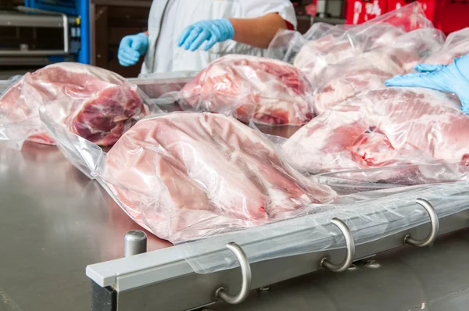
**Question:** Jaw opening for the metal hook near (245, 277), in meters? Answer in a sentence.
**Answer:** The metal hook near (245, 277) is roughly 0.045 m across.

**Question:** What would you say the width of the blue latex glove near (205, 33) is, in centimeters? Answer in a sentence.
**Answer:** The span of the blue latex glove near (205, 33) from edge to edge is 8.2 cm.

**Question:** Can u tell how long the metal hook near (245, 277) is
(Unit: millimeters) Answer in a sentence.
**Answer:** The overall length of the metal hook near (245, 277) works out to 75 mm.

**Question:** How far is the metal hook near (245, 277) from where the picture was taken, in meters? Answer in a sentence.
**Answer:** The camera is separated from the metal hook near (245, 277) by 1.080 m.

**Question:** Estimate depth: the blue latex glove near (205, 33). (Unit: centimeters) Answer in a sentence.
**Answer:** The estimated depth of the blue latex glove near (205, 33) from the camera is 242.9 cm.

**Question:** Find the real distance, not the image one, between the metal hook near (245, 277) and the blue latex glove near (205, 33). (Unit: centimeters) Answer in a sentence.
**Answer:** Between the metal hook near (245, 277) and the blue latex glove near (205, 33), the distance is 144.5 cm.

